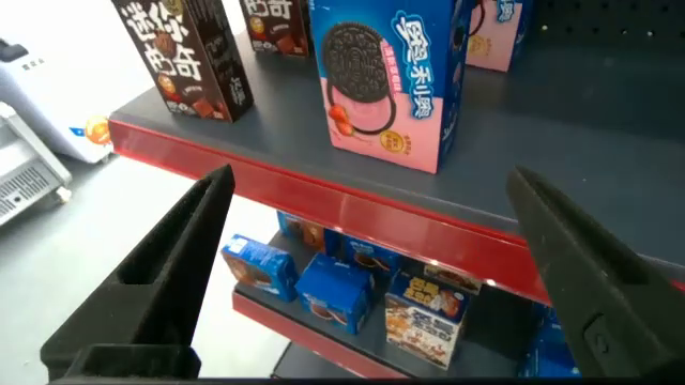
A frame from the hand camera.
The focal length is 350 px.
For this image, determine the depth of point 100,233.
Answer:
1542 mm
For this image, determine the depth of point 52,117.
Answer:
1710 mm
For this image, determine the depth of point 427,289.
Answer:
471 mm
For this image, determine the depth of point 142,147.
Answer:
390 mm
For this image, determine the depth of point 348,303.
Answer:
544 mm
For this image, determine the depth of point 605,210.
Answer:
228 mm
